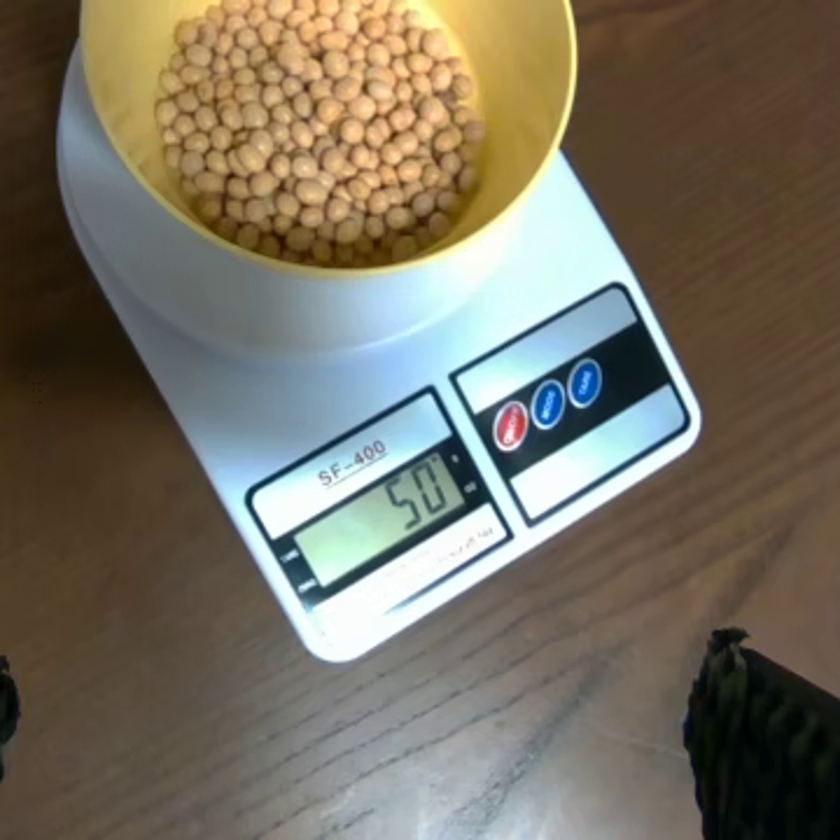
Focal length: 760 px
Q1. Tell me whether the white scale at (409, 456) sits left of the fingers.
A1. No.

Q2. how far is the pale yellow bowl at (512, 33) away from the gripper tips
Roughly is fine.
A2. 183 mm.

Q3. Determine if the end effector, advanced 89 mm along its pointing direction, would still be short of the white scale.
A3. Yes.

